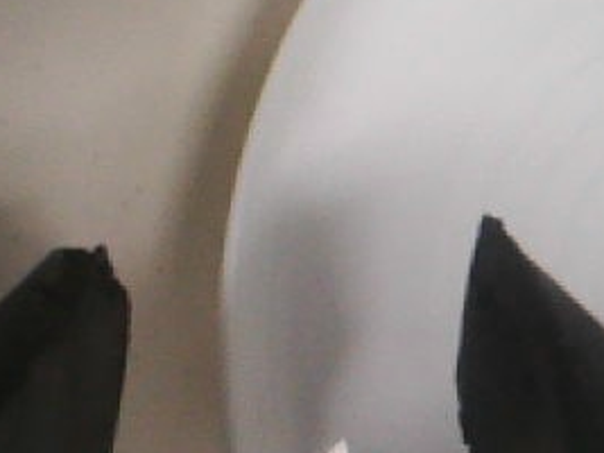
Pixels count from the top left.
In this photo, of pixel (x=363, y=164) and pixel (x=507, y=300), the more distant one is pixel (x=363, y=164).
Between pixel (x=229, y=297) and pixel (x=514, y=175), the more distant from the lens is pixel (x=514, y=175).
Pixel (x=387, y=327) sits 16cm from the camera.
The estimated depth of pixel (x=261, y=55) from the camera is 16cm.
